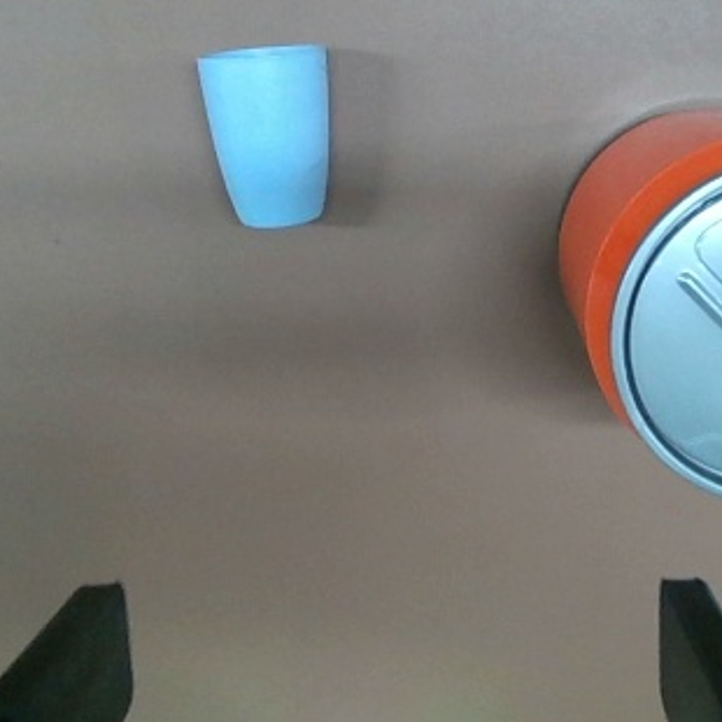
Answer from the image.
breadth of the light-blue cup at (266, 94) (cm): 7
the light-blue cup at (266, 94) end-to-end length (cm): 11
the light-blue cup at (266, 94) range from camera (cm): 53
